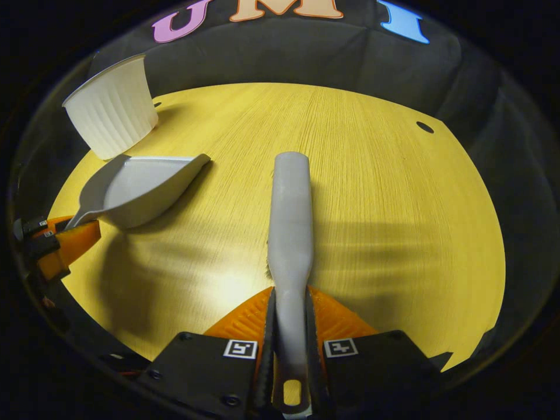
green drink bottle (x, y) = Not found.
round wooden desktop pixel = (x=382, y=204)
